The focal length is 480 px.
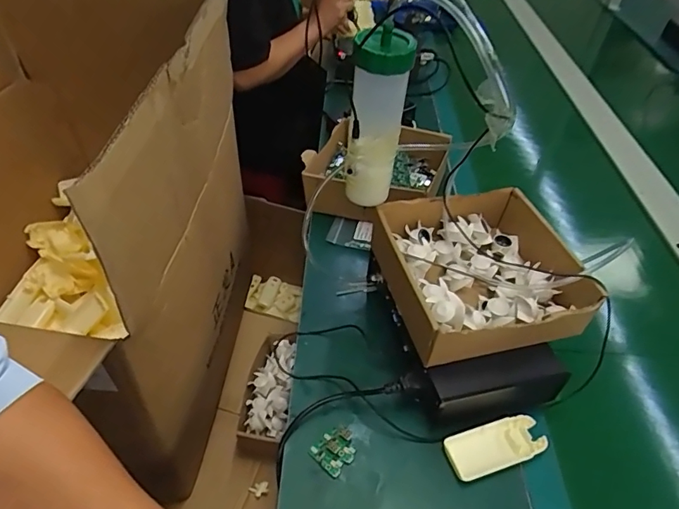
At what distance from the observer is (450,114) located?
119.6 cm

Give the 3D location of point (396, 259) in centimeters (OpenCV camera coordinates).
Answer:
(6.4, 0.5, 54.0)

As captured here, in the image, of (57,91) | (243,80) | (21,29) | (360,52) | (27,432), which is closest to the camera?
(27,432)

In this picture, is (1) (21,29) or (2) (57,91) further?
(2) (57,91)

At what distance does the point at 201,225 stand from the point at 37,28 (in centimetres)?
46.0

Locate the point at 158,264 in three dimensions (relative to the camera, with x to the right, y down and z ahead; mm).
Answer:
(-184, 11, 489)

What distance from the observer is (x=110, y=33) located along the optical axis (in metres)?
0.743

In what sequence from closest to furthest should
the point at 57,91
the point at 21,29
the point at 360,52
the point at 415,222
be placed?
the point at 360,52
the point at 415,222
the point at 21,29
the point at 57,91

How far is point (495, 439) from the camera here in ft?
1.692

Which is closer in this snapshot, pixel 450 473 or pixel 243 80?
pixel 450 473

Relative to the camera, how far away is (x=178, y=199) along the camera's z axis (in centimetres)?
52.7

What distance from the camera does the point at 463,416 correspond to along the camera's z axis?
525 mm

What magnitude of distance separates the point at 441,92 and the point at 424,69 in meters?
0.128

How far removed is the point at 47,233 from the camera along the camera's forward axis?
89.4cm

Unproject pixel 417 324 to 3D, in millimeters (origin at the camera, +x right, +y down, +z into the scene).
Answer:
(81, 73, 499)

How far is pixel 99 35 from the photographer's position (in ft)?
2.473

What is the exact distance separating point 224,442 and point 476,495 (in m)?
0.509

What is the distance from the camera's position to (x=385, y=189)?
570 millimetres

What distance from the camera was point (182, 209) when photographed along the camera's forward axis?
54.1 centimetres

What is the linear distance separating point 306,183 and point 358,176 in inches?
9.68

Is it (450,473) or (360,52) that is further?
(450,473)

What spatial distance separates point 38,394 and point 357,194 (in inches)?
14.65

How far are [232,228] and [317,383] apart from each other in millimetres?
318
